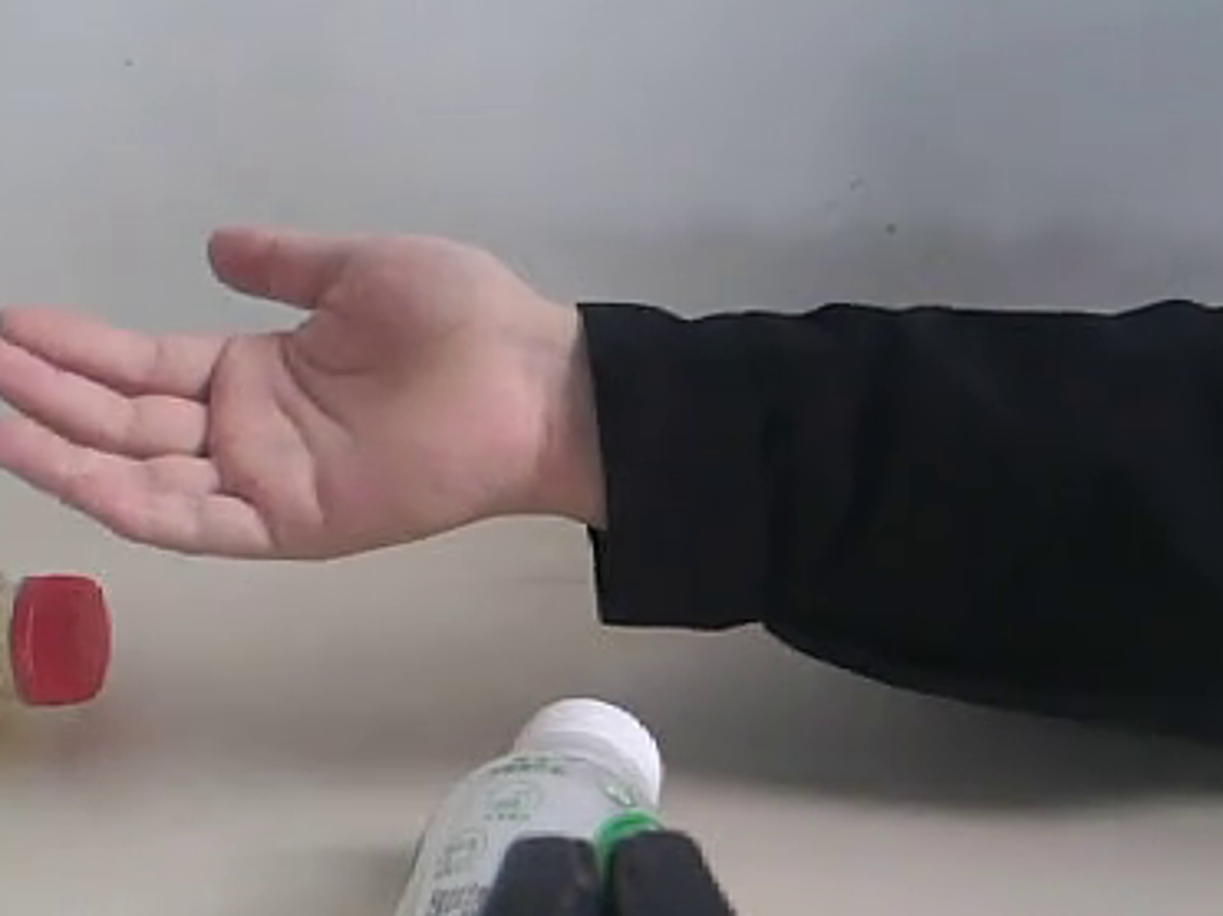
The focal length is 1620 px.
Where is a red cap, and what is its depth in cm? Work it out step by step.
Pixel: (64, 617)
Endpoints: (60, 578), (60, 703)
Size in pixels = 703 - 578 = 125 px
Actual size ≈ 3.8 cm
Distance = focal length · actual size / size in pixels = 1620 · 3.8 / 125 = 49.2 cm
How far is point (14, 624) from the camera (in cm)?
49.0
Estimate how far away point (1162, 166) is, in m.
0.646
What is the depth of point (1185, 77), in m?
0.629
